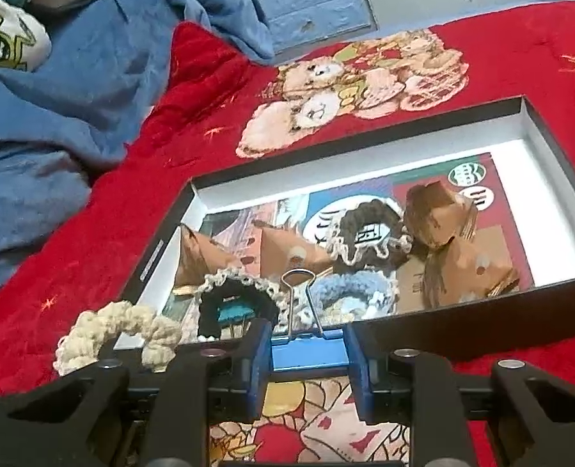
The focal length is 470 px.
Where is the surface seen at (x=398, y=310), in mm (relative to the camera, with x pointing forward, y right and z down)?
(270, 64, 45)

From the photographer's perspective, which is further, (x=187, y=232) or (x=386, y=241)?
(x=187, y=232)

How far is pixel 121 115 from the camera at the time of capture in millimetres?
735

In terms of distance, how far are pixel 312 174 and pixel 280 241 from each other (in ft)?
0.422

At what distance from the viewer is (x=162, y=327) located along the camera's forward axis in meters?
0.220

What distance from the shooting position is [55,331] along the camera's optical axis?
38.6cm

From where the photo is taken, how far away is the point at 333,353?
0.129m

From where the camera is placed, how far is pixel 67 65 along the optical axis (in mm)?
671

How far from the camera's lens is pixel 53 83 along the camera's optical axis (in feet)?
2.095

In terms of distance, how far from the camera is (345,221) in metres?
0.332

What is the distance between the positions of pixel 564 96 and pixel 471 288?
27.5cm

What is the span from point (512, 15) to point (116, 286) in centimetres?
66.4

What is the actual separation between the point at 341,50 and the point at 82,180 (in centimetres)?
43.6

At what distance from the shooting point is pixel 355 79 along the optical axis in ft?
1.983

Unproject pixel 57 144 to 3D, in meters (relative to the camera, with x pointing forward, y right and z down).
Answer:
(0.570, -0.303, -0.114)

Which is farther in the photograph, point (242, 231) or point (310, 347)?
point (242, 231)

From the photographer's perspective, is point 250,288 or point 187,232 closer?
point 250,288

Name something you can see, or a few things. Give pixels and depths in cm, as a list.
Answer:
- blue metal binder clip (306, 354): 13.1 cm
